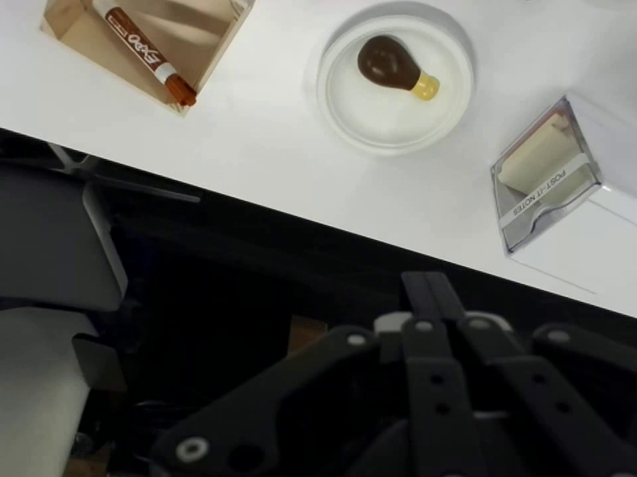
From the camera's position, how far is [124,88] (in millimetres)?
516

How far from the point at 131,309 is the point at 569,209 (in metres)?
1.25

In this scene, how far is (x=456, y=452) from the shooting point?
74 millimetres

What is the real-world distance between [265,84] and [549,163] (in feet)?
0.94

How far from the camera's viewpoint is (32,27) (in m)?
0.47

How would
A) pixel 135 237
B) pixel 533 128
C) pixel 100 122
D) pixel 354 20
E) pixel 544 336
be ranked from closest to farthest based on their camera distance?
pixel 544 336
pixel 354 20
pixel 533 128
pixel 100 122
pixel 135 237

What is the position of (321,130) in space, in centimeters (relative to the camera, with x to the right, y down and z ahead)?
(0.4, -11.9, 53.3)

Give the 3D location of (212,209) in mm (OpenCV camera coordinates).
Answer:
(-342, -93, 1593)

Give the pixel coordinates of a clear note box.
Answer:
(606,218)

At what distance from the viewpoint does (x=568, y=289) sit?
66.6 cm

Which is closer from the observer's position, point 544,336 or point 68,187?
point 544,336

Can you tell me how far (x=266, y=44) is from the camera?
18.30 inches

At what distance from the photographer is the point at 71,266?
1178 mm

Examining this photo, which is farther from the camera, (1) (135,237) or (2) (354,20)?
(1) (135,237)

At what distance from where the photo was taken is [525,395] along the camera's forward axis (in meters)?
0.09

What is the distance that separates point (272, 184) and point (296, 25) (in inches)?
8.05

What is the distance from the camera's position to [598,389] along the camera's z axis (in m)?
0.11

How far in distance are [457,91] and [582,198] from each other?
0.16 meters
